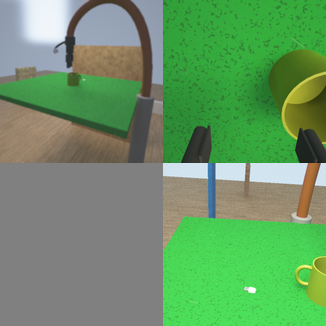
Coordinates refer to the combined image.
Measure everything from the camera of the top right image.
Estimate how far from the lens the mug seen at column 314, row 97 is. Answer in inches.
It's roughly 10.3 in from the lens.
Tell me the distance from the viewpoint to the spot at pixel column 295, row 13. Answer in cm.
The spot at pixel column 295, row 13 sits about 21.4 cm away.
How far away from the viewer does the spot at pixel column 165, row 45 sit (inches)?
Somewhere near 8.9 in.
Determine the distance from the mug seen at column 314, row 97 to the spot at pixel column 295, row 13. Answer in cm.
Straight line: 13.1 cm.
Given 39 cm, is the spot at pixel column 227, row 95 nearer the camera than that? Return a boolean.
True
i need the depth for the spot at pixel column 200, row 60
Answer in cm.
It's 23.7 cm away.
